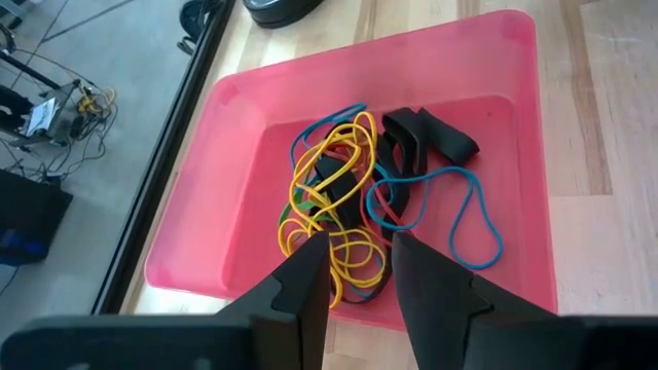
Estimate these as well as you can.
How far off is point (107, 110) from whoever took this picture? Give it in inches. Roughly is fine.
99
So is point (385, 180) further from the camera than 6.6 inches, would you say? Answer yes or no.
Yes.
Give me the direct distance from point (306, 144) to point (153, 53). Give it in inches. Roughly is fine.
110
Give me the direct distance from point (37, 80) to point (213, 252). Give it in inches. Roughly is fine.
156
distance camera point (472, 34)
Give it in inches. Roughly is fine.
8
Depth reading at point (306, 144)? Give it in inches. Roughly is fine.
12
